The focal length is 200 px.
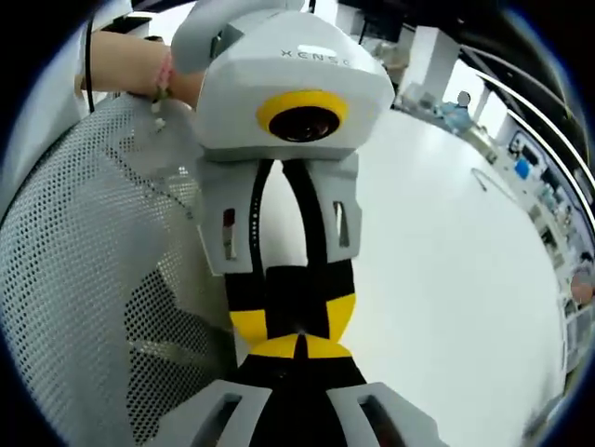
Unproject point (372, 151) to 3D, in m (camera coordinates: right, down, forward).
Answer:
(0.139, -0.167, 0.326)

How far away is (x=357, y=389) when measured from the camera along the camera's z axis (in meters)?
0.050

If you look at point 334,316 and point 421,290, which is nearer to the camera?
point 334,316

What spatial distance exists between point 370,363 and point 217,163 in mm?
175

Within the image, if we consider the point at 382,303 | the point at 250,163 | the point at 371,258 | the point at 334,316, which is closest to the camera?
the point at 250,163

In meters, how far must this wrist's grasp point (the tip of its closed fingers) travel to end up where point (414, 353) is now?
0.106

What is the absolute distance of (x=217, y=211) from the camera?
8.9 cm

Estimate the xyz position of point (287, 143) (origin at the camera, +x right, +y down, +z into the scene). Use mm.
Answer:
(-4, -38, 71)

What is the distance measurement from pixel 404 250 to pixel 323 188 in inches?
6.01

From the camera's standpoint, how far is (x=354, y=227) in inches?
4.09

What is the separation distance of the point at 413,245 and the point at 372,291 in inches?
3.44

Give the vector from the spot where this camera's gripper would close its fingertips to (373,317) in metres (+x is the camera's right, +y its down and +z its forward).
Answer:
(0.054, 0.012, 0.027)

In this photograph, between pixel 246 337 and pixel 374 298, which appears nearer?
pixel 246 337

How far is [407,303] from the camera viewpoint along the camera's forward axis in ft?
0.540

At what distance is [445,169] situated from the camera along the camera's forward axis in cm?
36.0

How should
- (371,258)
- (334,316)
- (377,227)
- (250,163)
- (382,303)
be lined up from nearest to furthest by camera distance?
(250,163)
(334,316)
(382,303)
(371,258)
(377,227)

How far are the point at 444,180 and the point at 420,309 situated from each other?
12.54 inches

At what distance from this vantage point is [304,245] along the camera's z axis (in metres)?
0.189

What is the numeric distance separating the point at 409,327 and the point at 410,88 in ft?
10.419

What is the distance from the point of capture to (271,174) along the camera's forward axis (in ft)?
0.801

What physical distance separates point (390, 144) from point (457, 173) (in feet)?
0.709

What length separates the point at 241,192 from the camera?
0.089 m

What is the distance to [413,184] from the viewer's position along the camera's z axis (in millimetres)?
282

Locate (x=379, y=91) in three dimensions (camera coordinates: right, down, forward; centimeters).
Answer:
(2.3, -4.3, 4.1)

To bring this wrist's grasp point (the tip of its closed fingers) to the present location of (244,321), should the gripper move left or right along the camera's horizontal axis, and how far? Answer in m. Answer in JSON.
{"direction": "left", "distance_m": 0.042}

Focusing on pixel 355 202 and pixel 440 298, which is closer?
pixel 355 202

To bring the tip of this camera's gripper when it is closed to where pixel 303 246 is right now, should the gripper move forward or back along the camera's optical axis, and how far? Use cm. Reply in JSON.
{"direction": "forward", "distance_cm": 6.0}
